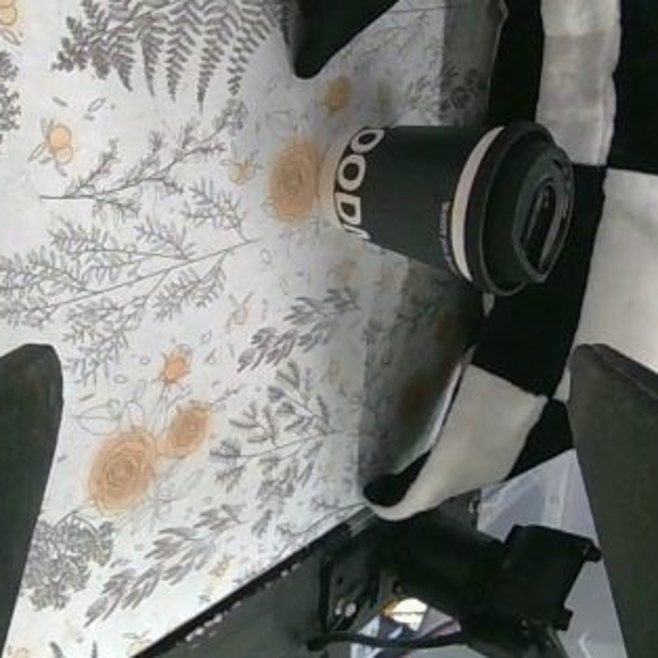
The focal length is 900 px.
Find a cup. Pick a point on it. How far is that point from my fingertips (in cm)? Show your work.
Where the fingertips would meet: at (318, 352), depth ≈ 14.9 cm
Cup: at (453, 195), depth ≈ 44.0 cm
Ahead = object depth - fingertip depth = 44.0 - 14.9 = 29.1 cm
Right of the fingertips ≈ 6.2 cm
Down from the fingertips ≈ -3.9 cm
Total distance = √(ahead² + right² + down²) = √(29.1² + 6.2² + (-3.9)²) = 30.0 cm
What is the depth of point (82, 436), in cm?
40.4
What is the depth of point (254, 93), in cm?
44.9
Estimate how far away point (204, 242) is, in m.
0.441
